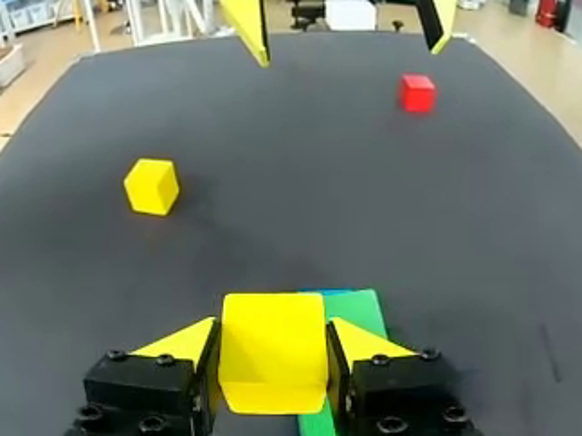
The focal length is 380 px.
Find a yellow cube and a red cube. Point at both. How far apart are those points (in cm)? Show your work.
Yellow cube: at (150, 184), depth ≈ 26.8 cm
Red cube: at (417, 90), depth ≈ 37.6 cm
Offset across the image ≈ 25.6 cm
Depth offset = 37.6 − 26.8 = 10.8 cm
Straight-line distance = √(offset across the image² + depth offset²) = √(25.6² + 10.8²) = 27.8 cm
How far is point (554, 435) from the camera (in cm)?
14.0
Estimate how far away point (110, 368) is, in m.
0.071
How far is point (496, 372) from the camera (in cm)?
17.9
